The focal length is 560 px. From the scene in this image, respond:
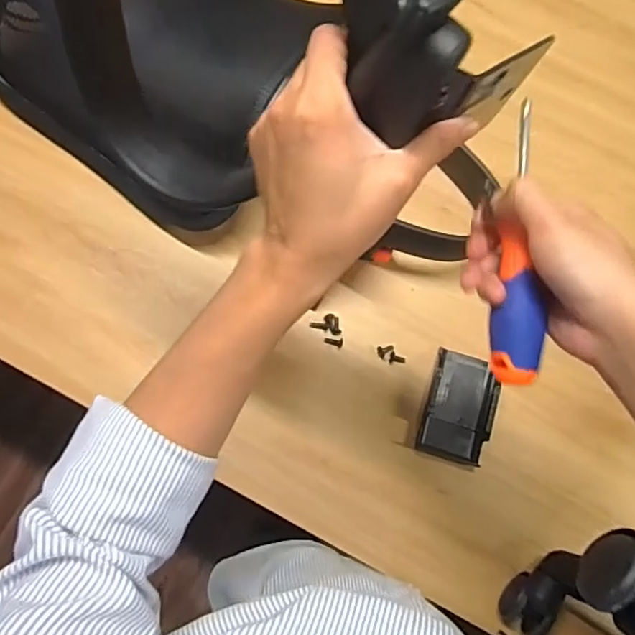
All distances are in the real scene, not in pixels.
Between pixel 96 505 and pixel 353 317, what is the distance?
436 millimetres

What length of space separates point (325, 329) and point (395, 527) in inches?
9.87

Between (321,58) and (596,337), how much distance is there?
0.208 m

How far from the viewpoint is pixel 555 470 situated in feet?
2.203

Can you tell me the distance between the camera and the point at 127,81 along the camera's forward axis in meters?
0.391

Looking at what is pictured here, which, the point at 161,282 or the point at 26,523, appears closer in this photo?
the point at 26,523

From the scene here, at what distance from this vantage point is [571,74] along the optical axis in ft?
2.719

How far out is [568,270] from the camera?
30.8 cm

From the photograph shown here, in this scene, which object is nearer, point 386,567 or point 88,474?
point 88,474

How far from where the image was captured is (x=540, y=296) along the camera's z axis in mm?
340

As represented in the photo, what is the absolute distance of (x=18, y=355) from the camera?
679mm

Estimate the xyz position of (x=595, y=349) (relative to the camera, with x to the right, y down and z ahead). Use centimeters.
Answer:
(15.6, 1.8, 31.6)

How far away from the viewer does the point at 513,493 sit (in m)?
0.672

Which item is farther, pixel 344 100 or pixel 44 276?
pixel 44 276

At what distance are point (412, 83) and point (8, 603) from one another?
32.9 centimetres

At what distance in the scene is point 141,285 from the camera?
0.699 m

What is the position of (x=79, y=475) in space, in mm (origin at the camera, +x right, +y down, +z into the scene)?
(-142, 95, 336)

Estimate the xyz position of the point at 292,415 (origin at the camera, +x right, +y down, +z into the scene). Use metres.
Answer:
(-0.030, 0.119, 0.682)

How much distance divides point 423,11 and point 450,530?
0.584m

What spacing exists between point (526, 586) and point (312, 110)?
56.4cm

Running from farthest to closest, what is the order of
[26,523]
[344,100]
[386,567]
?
[386,567], [26,523], [344,100]

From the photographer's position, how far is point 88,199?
0.735 m

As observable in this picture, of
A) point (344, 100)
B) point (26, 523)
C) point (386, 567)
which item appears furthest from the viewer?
point (386, 567)
